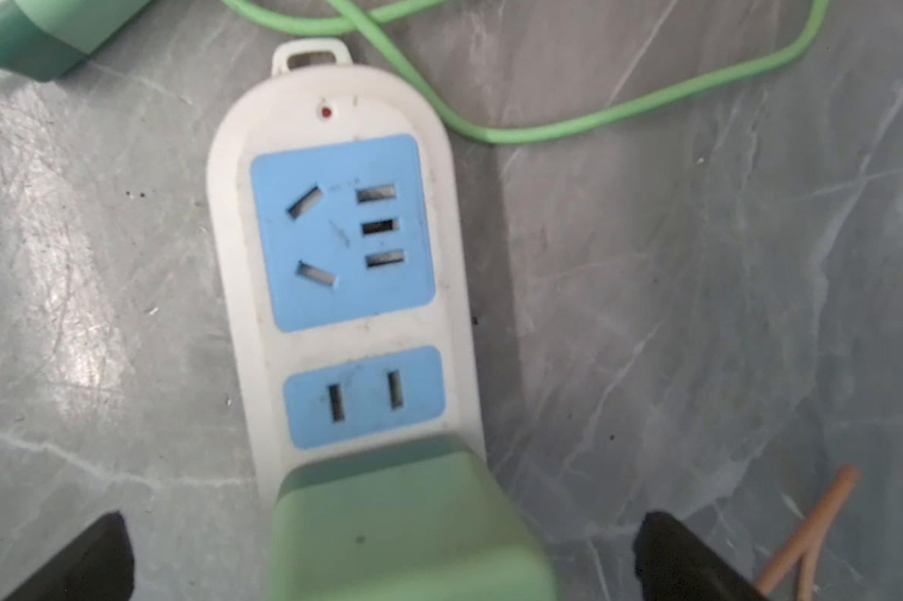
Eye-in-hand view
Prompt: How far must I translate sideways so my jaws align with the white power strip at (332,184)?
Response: Close to 1.2 cm to the left.

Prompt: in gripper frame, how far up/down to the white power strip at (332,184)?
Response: It's 5.1 cm up in the gripper's frame.

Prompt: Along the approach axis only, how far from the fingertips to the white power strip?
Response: 3.8 cm or so.

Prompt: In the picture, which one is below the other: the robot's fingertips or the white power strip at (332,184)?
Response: In the picture, the robot's fingertips are below the white power strip at (332,184).

